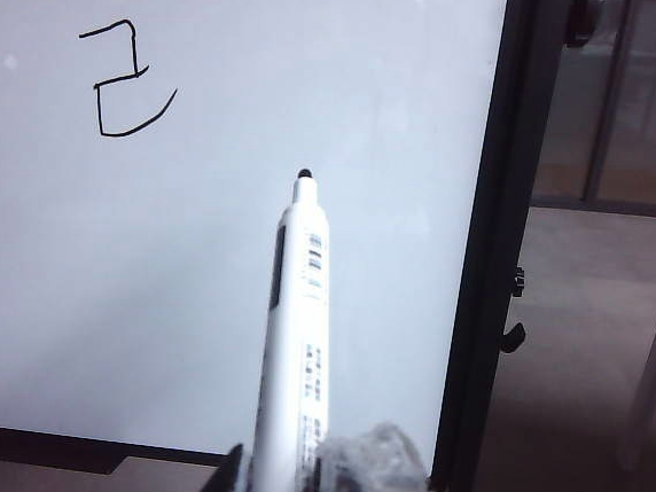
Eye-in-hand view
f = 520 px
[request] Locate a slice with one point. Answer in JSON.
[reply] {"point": null}
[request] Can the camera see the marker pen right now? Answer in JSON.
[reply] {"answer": true}
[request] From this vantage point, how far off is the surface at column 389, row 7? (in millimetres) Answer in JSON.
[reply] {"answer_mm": 348}
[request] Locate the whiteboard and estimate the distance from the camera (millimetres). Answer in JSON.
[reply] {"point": [194, 263], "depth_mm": 441}
